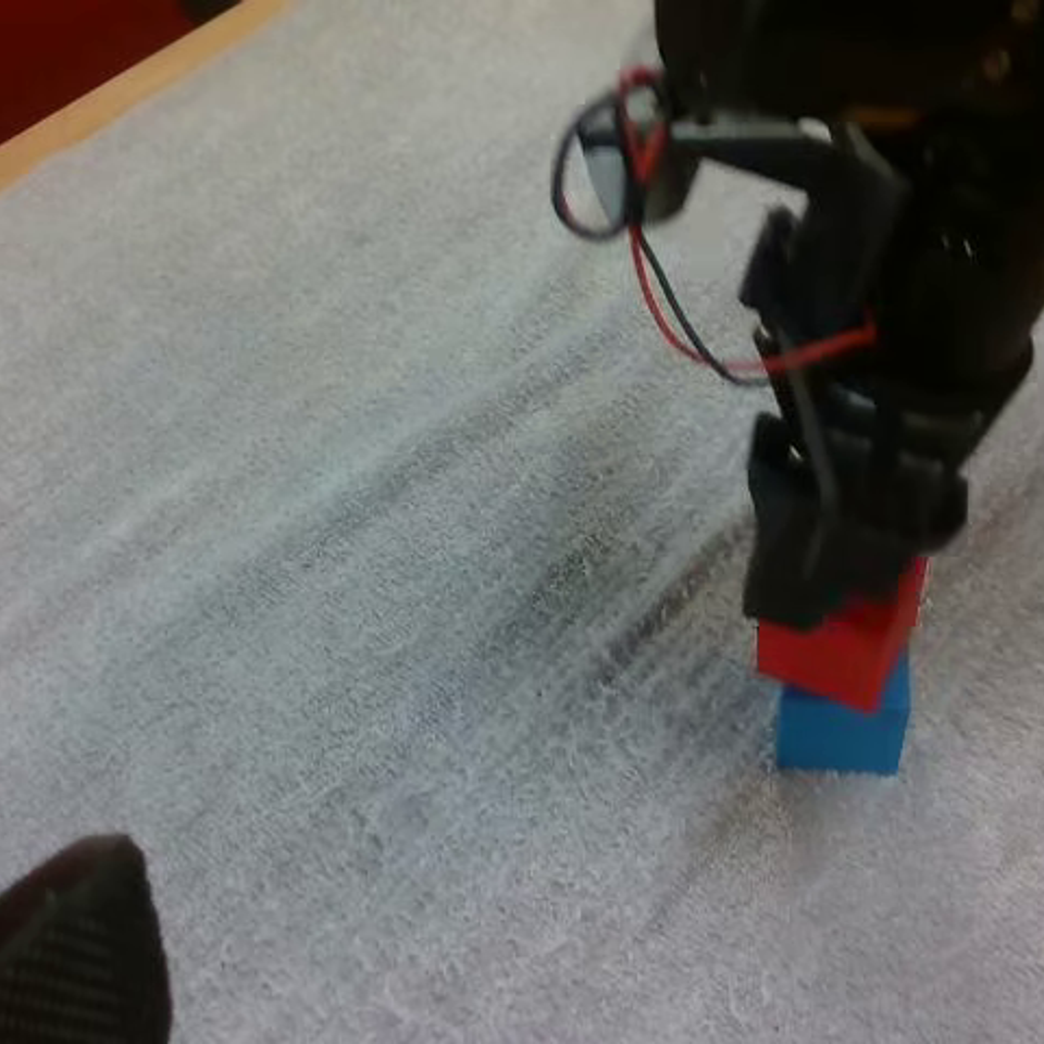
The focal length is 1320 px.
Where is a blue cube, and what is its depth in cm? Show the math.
Location: (823, 738)
Endpoints: (779, 712), (908, 712)
Apparent size = 908 - 779 = 129 px
Physical size ≈ 3.9 cm
Distance from the camera = focal length * physical size / apparent size = 1320 * 3.9 / 129 = 39.9 cm
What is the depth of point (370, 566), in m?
0.506
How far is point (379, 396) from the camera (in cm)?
56.7
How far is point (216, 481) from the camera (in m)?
0.540
